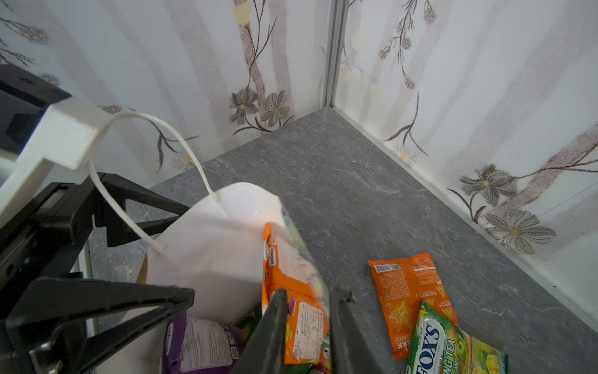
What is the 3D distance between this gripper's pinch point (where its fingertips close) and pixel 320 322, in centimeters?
12.4

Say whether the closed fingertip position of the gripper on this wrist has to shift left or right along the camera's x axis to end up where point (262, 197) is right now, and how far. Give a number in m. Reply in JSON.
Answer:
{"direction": "left", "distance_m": 0.045}

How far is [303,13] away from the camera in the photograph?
20.45 inches

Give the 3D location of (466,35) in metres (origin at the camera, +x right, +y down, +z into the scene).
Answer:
(0.294, -0.249, 0.390)

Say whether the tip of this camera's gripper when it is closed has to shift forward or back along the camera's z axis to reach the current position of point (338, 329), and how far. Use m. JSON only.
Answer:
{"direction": "back", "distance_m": 0.027}

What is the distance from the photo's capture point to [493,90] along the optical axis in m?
0.393

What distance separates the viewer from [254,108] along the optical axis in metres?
0.613

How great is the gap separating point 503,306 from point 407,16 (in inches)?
22.55

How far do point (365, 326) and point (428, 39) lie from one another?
0.541m

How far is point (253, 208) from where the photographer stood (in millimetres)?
229

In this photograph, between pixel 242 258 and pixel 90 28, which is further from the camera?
pixel 90 28

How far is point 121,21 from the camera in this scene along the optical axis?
34.8 centimetres

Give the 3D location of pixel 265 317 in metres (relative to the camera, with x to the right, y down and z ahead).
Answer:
(-0.015, 0.046, 0.075)

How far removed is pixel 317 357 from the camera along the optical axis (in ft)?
0.615

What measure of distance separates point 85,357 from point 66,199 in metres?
0.100

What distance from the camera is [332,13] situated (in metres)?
0.558

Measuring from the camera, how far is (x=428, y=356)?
32.5 centimetres

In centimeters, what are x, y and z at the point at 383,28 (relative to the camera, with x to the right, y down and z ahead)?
(18.2, -33.6, 50.4)

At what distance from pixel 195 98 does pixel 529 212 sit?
752mm

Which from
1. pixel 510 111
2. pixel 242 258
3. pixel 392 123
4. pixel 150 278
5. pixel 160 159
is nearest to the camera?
pixel 150 278

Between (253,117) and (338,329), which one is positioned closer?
(338,329)

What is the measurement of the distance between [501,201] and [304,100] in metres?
0.573

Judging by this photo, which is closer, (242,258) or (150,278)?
(150,278)

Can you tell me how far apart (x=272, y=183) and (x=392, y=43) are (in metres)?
0.427

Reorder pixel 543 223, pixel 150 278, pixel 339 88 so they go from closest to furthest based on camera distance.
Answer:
pixel 150 278, pixel 543 223, pixel 339 88

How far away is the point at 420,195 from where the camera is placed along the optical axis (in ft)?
1.738

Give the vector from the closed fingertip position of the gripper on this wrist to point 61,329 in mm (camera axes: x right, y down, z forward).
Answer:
(-125, 21, 14)
